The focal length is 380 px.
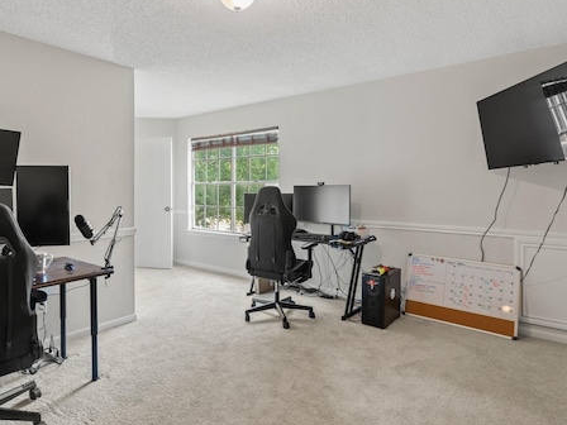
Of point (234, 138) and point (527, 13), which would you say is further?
point (234, 138)

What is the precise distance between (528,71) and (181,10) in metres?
2.98

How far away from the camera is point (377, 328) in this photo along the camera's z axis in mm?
3641

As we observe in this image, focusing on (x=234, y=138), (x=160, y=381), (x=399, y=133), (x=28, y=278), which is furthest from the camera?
(x=234, y=138)

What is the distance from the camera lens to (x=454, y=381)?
273 centimetres

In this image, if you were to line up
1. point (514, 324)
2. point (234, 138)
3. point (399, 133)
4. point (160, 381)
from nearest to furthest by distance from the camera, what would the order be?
point (160, 381)
point (514, 324)
point (399, 133)
point (234, 138)

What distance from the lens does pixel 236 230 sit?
5715mm

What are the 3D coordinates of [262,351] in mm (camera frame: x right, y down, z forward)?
(-183, 1095, 3060)

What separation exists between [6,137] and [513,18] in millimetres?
3640

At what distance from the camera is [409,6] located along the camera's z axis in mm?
2500

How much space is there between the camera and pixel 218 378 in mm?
2596

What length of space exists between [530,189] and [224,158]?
12.6 ft

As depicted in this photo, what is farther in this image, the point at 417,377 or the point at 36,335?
the point at 417,377

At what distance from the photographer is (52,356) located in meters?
2.71

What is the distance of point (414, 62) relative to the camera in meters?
3.66

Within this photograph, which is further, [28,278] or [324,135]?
[324,135]

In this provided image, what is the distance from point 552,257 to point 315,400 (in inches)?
95.7

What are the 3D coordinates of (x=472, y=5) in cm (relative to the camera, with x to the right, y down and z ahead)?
(121, -135, 253)

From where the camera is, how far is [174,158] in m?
6.17

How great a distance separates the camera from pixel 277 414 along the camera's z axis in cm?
224

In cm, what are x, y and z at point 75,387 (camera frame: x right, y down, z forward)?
(-137, 115, 240)

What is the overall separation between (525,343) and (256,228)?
8.02 ft

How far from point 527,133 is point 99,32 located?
3.29 metres
